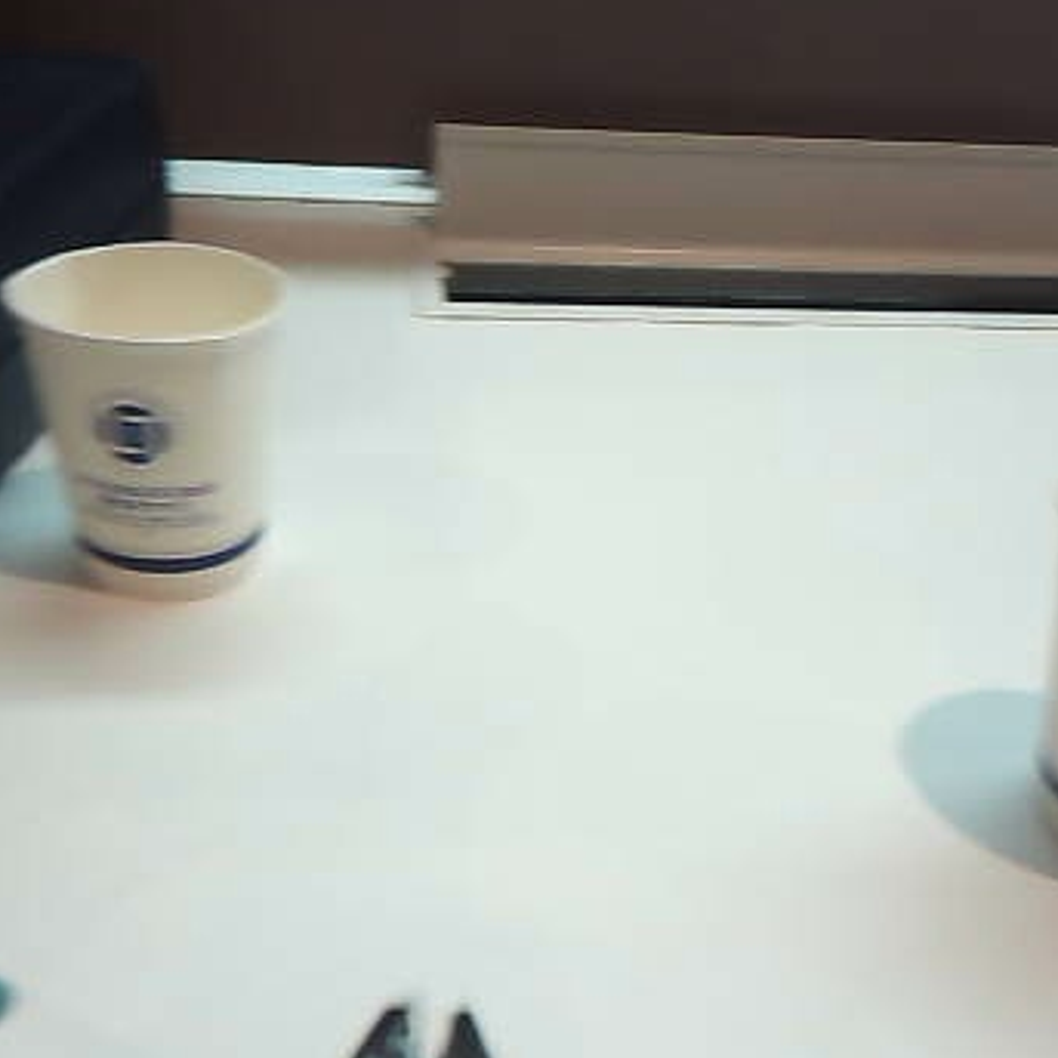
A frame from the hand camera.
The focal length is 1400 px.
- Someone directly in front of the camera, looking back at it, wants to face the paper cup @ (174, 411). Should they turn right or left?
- right
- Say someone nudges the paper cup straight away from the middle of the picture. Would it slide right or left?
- left
